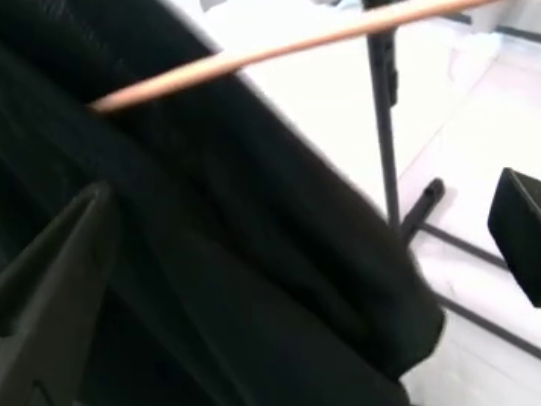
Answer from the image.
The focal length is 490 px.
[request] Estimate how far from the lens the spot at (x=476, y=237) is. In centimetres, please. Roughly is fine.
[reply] 112 centimetres
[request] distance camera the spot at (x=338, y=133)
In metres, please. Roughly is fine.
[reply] 1.39 metres
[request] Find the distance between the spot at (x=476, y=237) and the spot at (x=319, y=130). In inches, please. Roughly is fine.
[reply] 21 inches
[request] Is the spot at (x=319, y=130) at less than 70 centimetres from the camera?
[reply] no
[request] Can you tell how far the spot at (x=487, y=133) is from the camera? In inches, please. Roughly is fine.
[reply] 50 inches
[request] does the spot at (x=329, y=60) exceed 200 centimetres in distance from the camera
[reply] no
